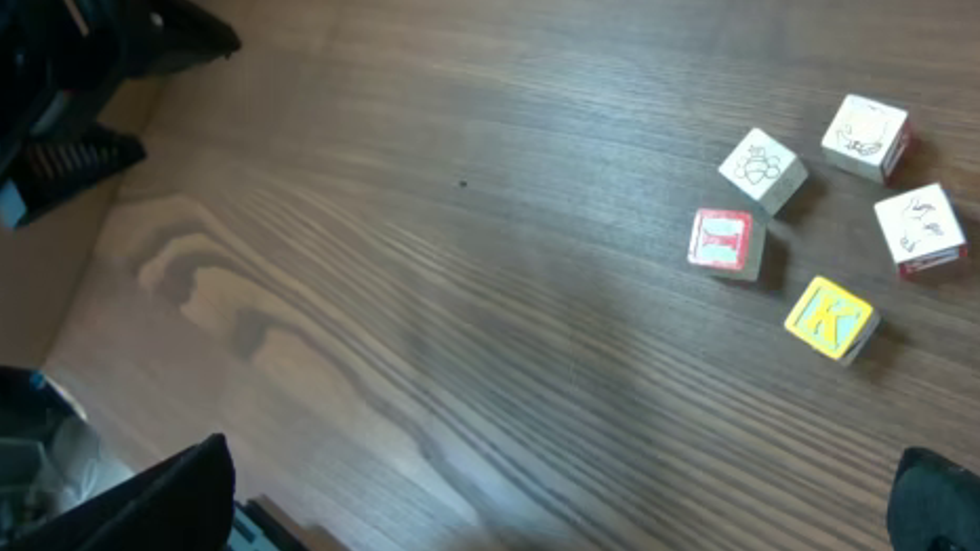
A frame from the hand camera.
Given a maximum fingertip travel of 0.1 m, is the red-faced cube seen at (724, 238) out of reach of the gripper?
yes

Assuming the fingertips can cover 0.5 m in a straight line, is the cream cube seen at (762, 167) too far for them to reach?
no

